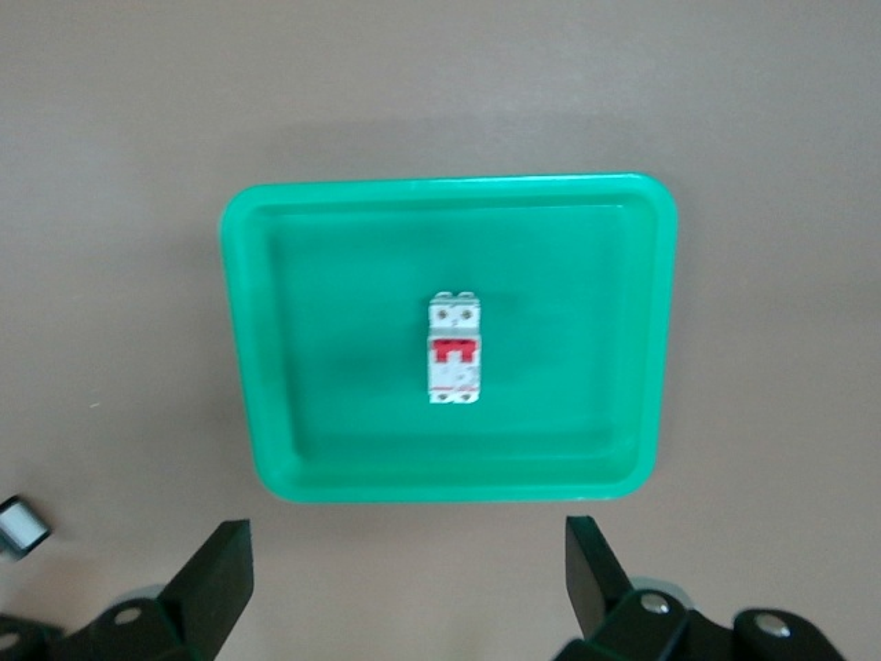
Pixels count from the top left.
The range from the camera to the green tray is 42.4 cm.
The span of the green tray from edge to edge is 33.5 cm.
